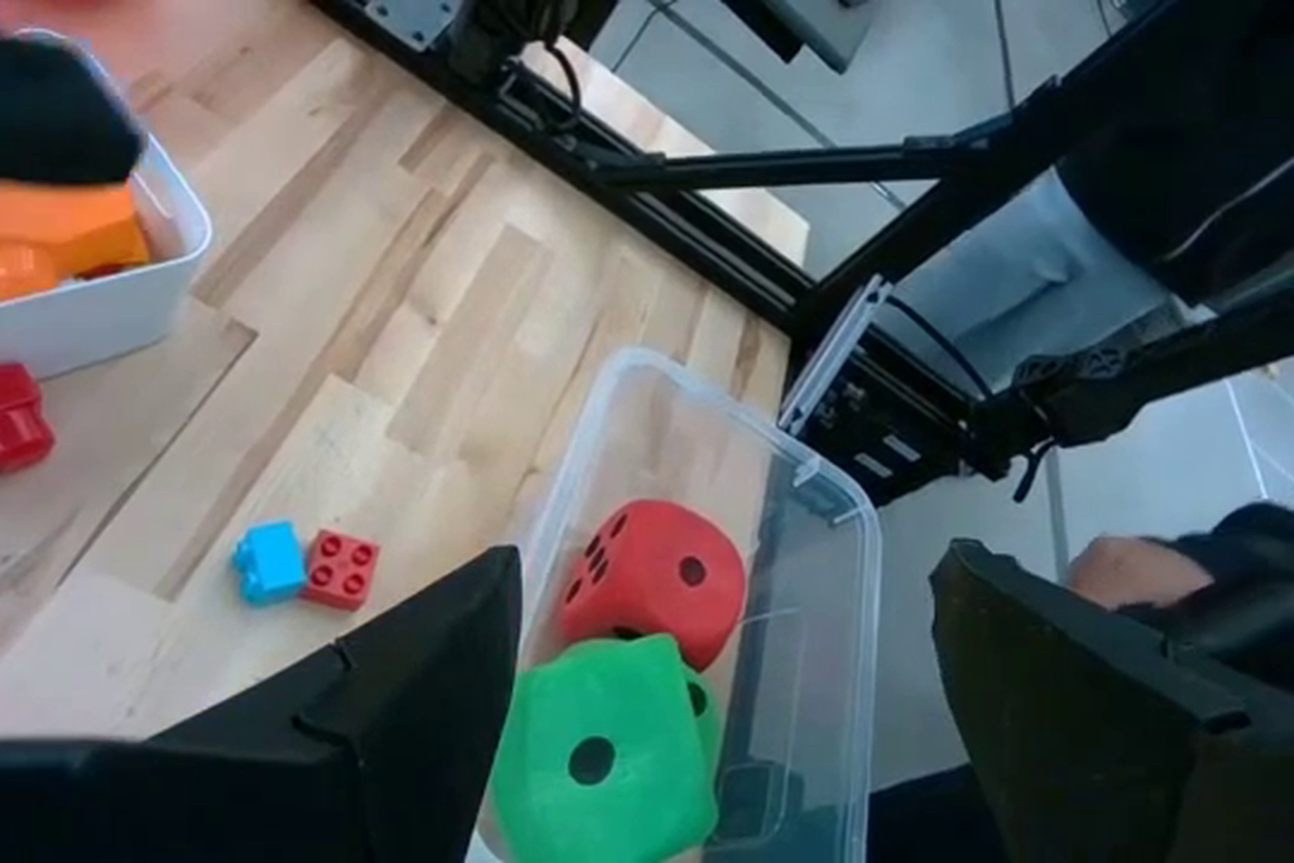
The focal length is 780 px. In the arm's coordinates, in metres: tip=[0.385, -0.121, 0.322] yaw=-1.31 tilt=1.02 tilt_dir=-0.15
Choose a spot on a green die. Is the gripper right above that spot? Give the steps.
Green die: pixel (602, 777)
Spot straight below the gripper: (273, 806)
Gap right in the picture ~ 0.089 m
Gap up in the picture ~ 0.002 m
Picture right, in the arm's axes = (cos(yaw), sin(yaw)) = (cos(-1.31), sin(-1.31)) = (0.258, -0.966)
Picture up, in the arm's axes = (-sin(yaw), cos(yaw)) = (0.966, 0.258)
Move = gap right * picture right + gap up * picture up = 0.089 * (0.258, -0.966) + 0.002 * (0.966, 0.258) = (0.025, -0.085) m
New position = tip + move = (0.385, -0.121) + (0.025, -0.085) = (0.410, -0.206) m
Length of the move = sqrt(0.025**2 + (-0.085)**2) = 0.089 m
Lined up (within 0.02 m)? 0.089 >= 0.02, so no
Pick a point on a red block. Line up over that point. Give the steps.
Red block: pixel (341, 564)
Spot straight below the gripper: (273, 806)
Gap right in the picture ~ 0.003 m
Gap up in the picture ~ 0.111 m
Picture right, in the arm's axes = (cos(yaw), sin(yaw)) = (cos(-1.31), sin(-1.31)) = (0.258, -0.966)
Picture up, in the arm's axes = (-sin(yaw), cos(yaw)) = (0.966, 0.258)
Move = gap right * picture right + gap up * picture up = 0.003 * (0.258, -0.966) + 0.111 * (0.966, 0.258) = (0.108, 0.026) m
New position = tip + move = (0.385, -0.121) + (0.108, 0.026) = (0.493, -0.095) m
Length of the move = sqrt(0.108**2 + 0.026**2) = 0.111 m
Lined up already (within 0.02 m)? 0.111 >= 0.02, so no
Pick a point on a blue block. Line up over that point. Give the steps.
Blue block: pixel (267, 559)
Spot straight below the gripper: (273, 806)
Gap right in the picture ~ -0.032 m
Gap up in the picture ~ 0.101 m
Picture right, in the arm's axes = (cos(yaw), sin(yaw)) = (cos(-1.31), sin(-1.31)) = (0.258, -0.966)
Picture up, in the arm's axes = (-sin(yaw), cos(yaw)) = (0.966, 0.258)
Move = gap right * picture right + gap up * picture up = -0.032 * (0.258, -0.966) + 0.101 * (0.966, 0.258) = (0.089, 0.057) m
New position = tip + move = (0.385, -0.121) + (0.089, 0.057) = (0.474, -0.064) m
Length of the move = sqrt(0.089**2 + 0.057**2) = 0.106 m
Lined up already (within 0.02 m)? 0.106 >= 0.02, so no
